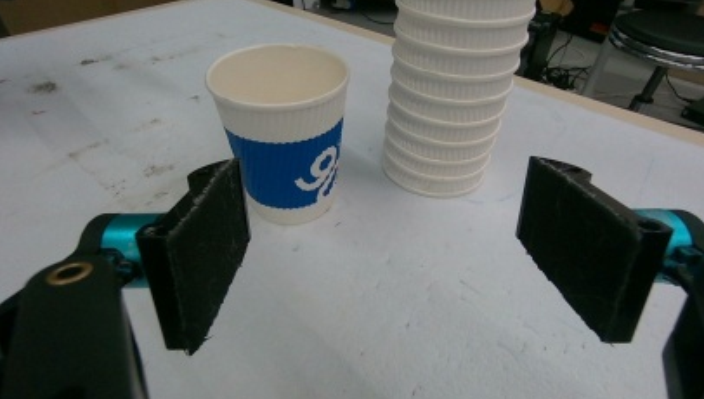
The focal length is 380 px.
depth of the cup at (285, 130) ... 0.192 m
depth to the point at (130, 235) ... 0.079 m
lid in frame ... no
